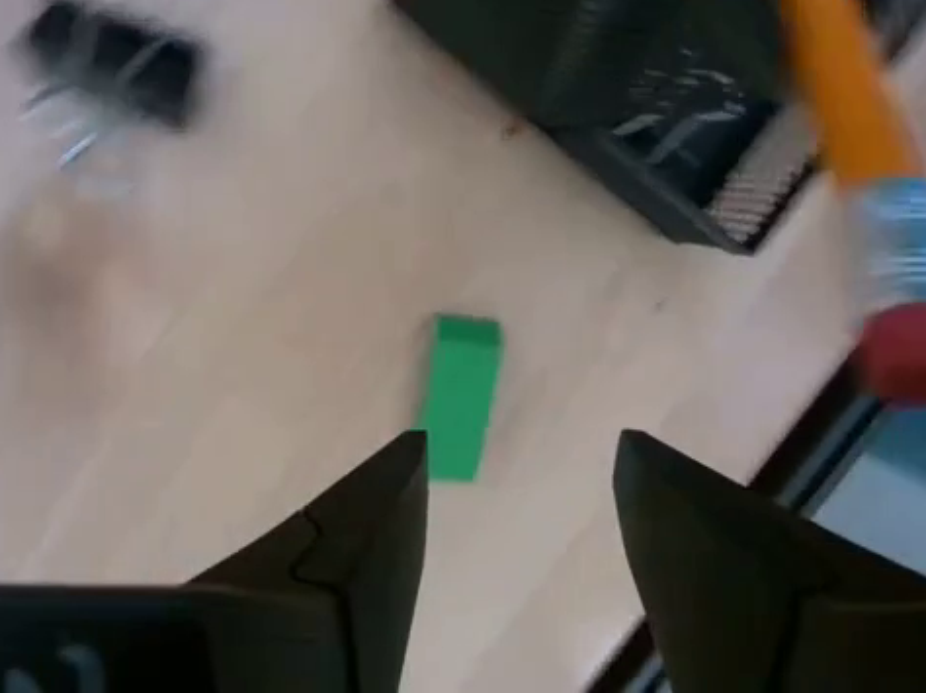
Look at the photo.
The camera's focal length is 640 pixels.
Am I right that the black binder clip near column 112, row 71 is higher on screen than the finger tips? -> yes
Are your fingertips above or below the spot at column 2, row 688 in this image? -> above
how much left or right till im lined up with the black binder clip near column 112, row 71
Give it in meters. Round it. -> left by 0.09 m
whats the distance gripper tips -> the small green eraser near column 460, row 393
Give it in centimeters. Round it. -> 7 cm
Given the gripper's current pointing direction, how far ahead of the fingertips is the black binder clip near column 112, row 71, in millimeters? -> 58 mm
